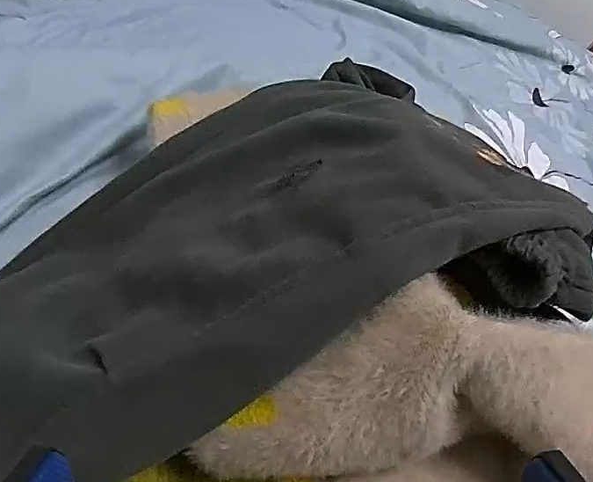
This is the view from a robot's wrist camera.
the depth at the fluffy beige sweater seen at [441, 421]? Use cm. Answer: 20.9 centimetres
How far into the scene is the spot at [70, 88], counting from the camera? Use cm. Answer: 35.6 centimetres
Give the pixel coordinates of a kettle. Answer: not in the image
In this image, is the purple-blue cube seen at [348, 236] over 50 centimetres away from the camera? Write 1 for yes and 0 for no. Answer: not visible
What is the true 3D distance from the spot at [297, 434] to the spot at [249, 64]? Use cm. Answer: 37.3 centimetres
